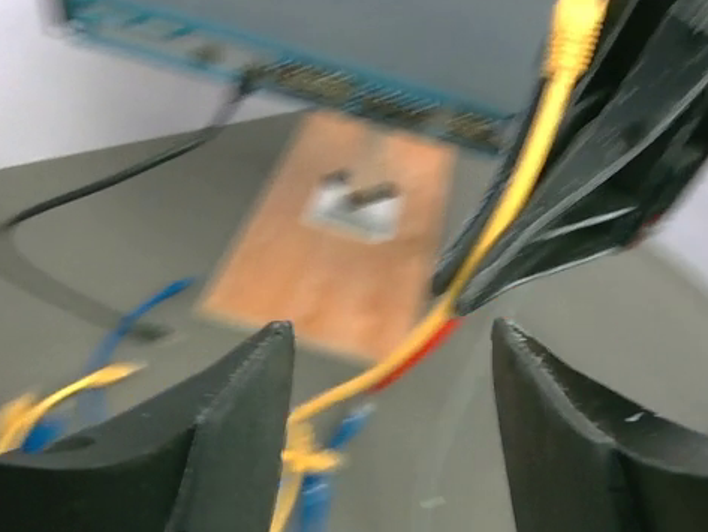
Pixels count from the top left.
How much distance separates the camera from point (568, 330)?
approx. 69.8 cm
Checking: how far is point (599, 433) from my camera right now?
approx. 7.7 cm
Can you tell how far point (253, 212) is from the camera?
approx. 72.1 cm
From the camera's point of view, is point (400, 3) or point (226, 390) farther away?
point (400, 3)
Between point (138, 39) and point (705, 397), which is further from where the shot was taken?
point (705, 397)
